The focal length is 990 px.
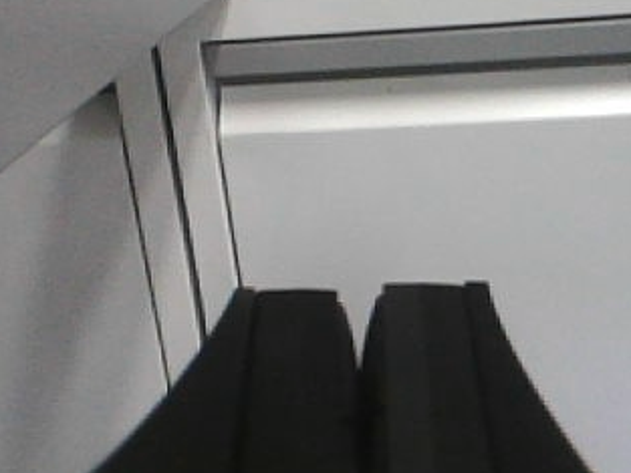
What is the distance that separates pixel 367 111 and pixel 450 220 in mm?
67

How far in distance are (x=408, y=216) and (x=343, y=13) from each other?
4.08 inches

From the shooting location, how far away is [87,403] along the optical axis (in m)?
0.537

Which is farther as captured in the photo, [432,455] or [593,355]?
[593,355]

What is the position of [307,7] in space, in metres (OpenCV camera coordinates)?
(-0.004, -0.102, 0.434)

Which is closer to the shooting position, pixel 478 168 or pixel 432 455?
pixel 432 455

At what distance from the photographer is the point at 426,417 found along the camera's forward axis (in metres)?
0.092

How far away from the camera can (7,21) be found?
0.840 ft

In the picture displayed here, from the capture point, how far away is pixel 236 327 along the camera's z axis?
108 millimetres

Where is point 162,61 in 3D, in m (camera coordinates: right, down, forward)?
(-0.070, -0.080, 0.450)

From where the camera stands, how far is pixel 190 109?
46.2 cm

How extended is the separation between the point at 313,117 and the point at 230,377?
368 mm

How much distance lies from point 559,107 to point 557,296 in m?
0.098

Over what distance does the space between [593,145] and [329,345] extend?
36.9cm

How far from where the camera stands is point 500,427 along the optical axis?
0.091m

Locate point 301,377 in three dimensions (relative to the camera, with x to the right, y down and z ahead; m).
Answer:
(-0.001, 0.014, 0.100)

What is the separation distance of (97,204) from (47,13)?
0.216 meters

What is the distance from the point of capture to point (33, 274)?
0.500 meters

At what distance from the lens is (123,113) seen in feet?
1.521

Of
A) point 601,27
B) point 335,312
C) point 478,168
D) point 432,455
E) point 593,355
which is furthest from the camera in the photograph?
point 593,355

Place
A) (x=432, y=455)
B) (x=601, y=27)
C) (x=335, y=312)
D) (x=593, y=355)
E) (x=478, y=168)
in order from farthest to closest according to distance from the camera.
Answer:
1. (x=593, y=355)
2. (x=478, y=168)
3. (x=601, y=27)
4. (x=335, y=312)
5. (x=432, y=455)

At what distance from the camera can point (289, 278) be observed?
498mm
